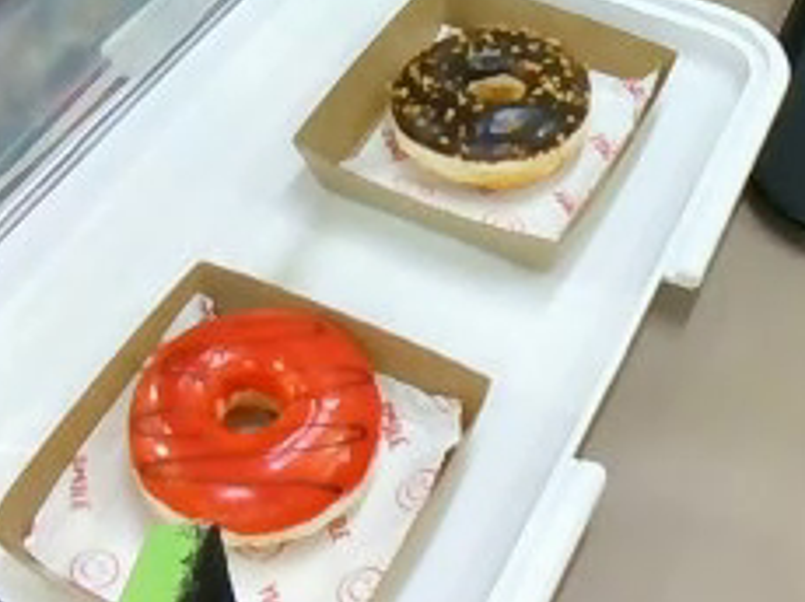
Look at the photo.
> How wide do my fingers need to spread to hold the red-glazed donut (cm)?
9.1 cm.
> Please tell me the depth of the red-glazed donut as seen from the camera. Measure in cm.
45.4 cm.
